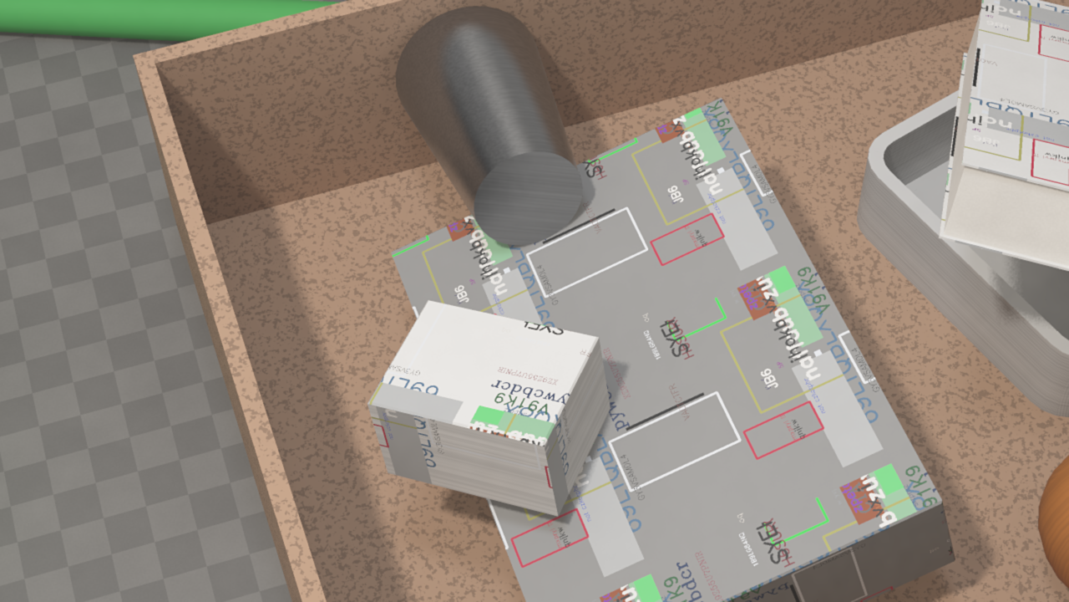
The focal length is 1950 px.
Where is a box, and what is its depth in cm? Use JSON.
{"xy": [491, 406], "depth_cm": 75.7}
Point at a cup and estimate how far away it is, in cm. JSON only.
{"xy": [492, 122], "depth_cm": 84.5}
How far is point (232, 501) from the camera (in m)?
0.872
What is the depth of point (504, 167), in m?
0.830
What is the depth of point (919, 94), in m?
1.007
